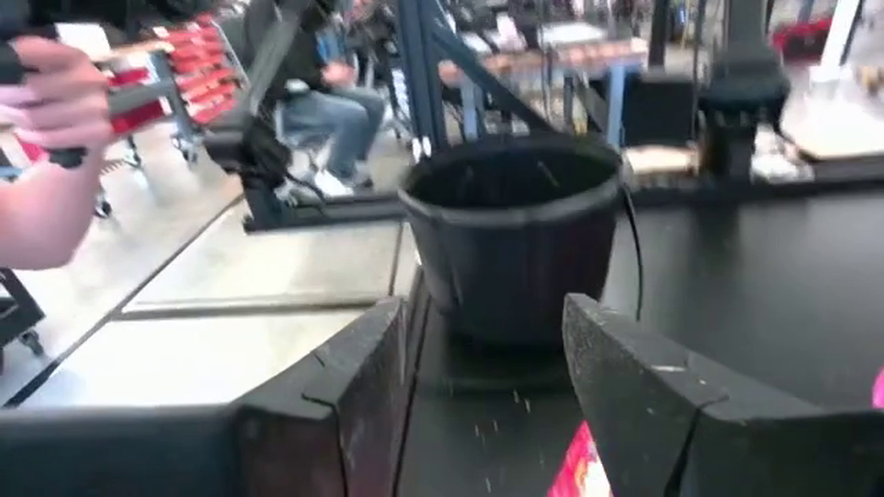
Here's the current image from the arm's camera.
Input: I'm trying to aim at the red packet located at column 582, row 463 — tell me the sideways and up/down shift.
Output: Translate 0.073 metres to the right and 0.157 metres down.
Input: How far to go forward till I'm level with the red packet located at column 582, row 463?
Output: Roughly 0.106 metres ahead of the tips.
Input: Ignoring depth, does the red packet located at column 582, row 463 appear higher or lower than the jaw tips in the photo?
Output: In the photo, the red packet located at column 582, row 463 appears lower than the jaw tips.
